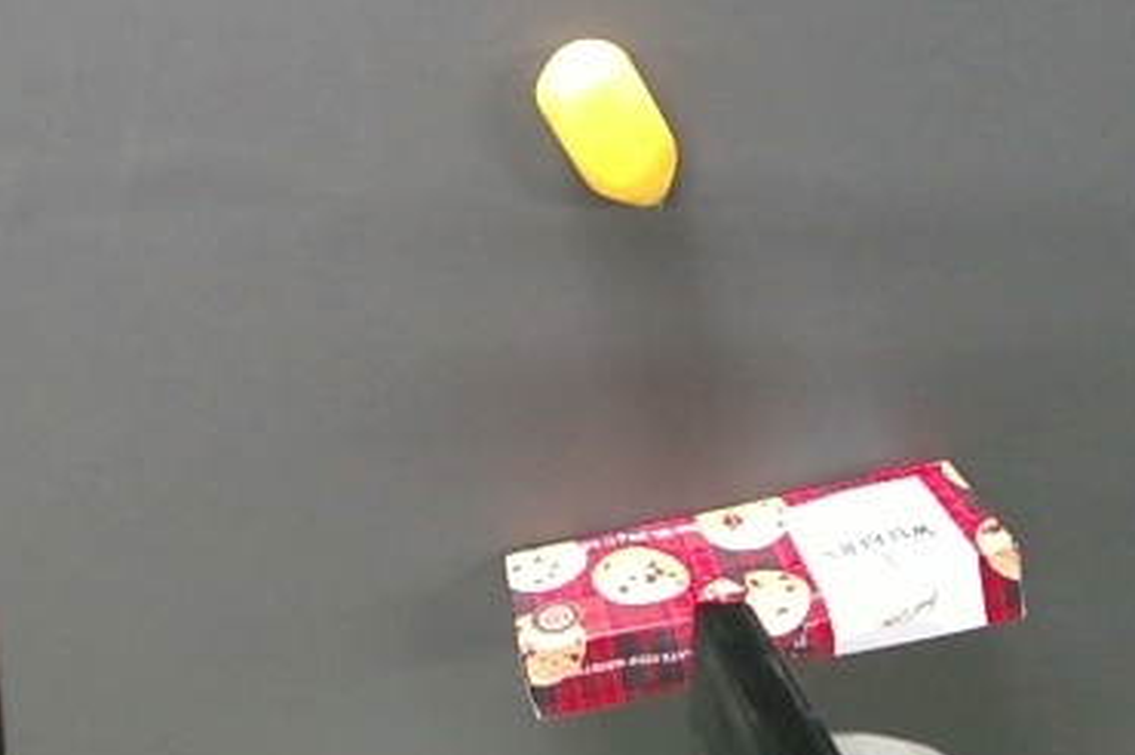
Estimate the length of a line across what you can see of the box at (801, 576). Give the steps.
True size ~ 23.7 cm
Opposite edges: (517, 636), (1007, 533)
Apparent size = sqrt((1007 - 517)**2 + (636 - 533)**2) = 501 px
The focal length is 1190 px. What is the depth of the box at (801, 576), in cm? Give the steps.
Depth = focal length * true size / apparent size = 1190 * 23.7 / 501 = 56.3 cm
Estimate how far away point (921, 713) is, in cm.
65.8
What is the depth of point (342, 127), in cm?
58.9
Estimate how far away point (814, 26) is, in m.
0.578
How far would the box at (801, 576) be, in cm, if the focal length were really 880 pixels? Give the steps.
Depth = focal length * true size / apparent size = 880 * 23.7 / 501 = 41.6 cm
